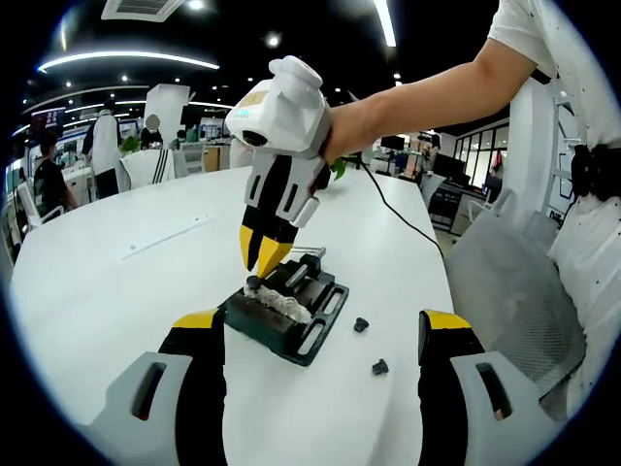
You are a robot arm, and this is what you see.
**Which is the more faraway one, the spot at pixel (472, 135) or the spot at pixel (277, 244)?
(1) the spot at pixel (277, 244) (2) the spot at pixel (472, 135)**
2

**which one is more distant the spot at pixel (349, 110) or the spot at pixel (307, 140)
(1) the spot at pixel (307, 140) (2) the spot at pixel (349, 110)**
2

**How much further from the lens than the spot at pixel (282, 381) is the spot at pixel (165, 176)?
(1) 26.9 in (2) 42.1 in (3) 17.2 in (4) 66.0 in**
1

